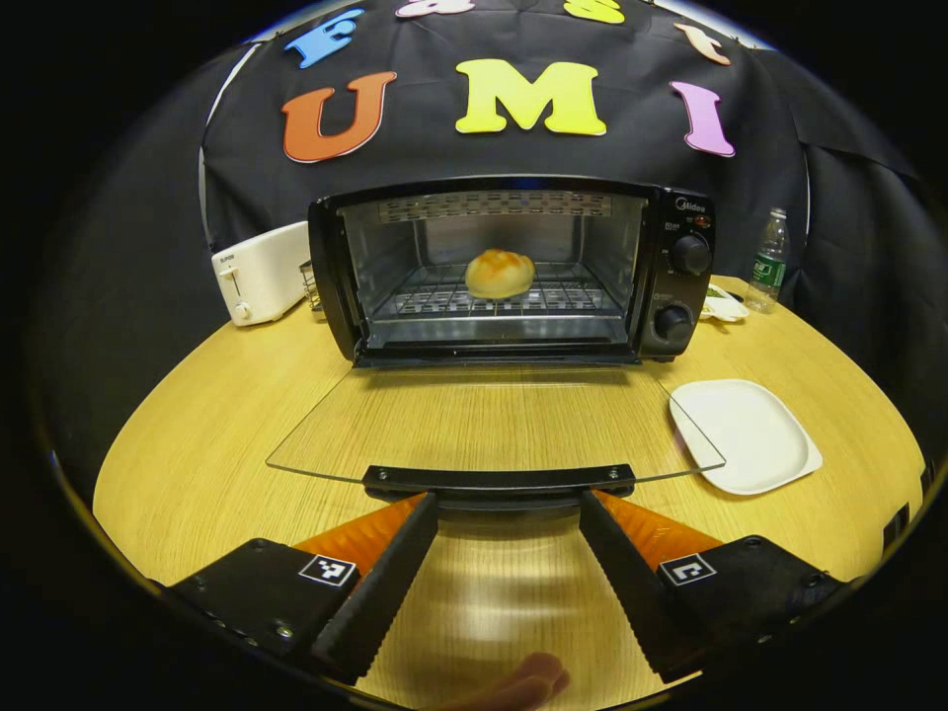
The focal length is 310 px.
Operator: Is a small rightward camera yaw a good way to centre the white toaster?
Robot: no
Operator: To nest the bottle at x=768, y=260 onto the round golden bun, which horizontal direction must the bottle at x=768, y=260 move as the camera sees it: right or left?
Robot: left
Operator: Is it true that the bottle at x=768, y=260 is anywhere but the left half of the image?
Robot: yes
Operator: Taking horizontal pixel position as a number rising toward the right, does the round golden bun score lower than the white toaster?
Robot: no
